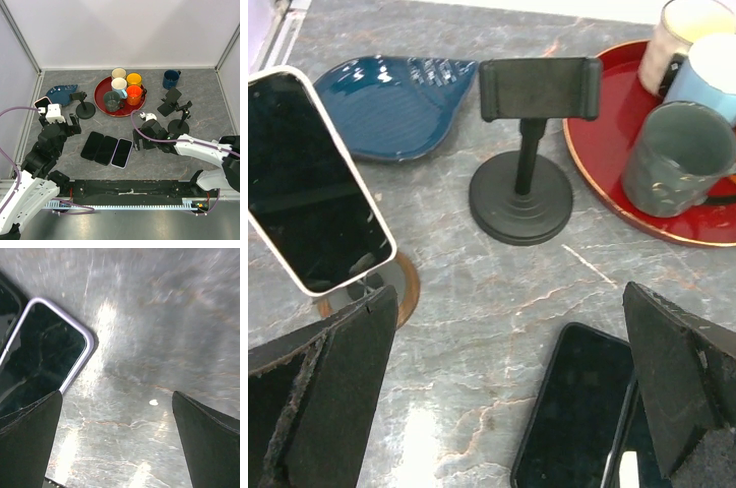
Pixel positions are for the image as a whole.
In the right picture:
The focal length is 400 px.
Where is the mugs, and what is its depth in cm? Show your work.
Position in the image: (687, 156)
Edge pixels: (644, 124), (706, 192)
Span in the image = sqrt((706 - 644)**2 + (192 - 124)**2) = 92 px
Actual span ~ 8.8 cm
Depth = focal length * actual span / span in the image = 400 * 8.8 / 92 = 38.3 cm
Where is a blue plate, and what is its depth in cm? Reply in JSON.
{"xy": [393, 91], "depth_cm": 46.4}
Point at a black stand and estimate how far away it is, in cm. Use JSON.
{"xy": [525, 152], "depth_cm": 34.6}
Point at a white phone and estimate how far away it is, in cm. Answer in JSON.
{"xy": [286, 183], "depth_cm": 26.1}
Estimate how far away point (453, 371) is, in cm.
35.3
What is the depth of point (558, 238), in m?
0.417
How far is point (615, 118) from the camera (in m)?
0.489
